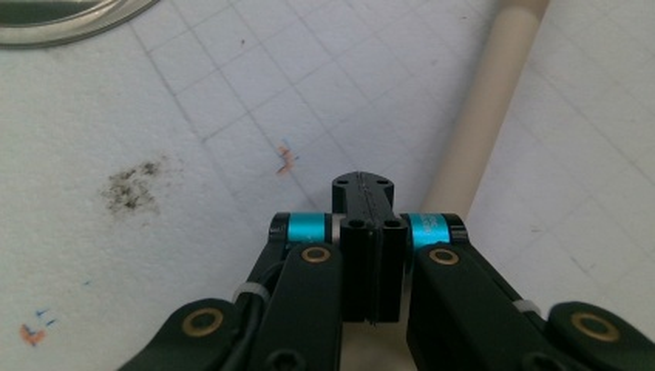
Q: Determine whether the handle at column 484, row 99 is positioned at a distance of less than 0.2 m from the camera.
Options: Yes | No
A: Yes
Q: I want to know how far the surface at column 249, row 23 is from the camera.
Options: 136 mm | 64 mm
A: 136 mm
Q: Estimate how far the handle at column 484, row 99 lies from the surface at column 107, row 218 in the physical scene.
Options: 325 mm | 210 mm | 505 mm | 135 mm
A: 135 mm
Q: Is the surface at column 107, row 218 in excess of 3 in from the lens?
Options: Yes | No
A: Yes
